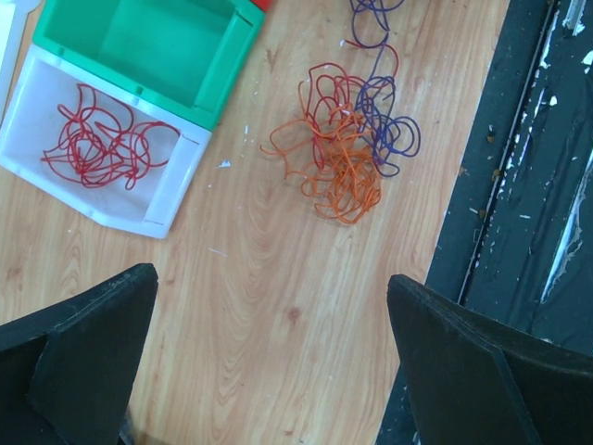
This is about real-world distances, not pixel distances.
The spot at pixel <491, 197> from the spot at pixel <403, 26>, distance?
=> Just about 18.2 centimeters.
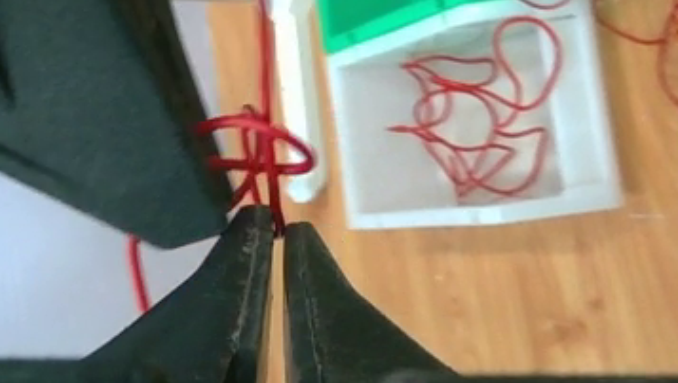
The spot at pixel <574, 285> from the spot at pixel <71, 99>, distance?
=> Just about 44.1 centimeters.
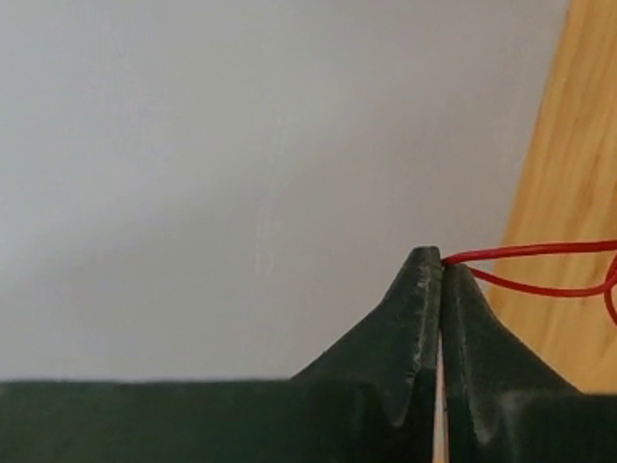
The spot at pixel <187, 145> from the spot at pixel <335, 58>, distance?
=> Just about 13.1 centimeters.
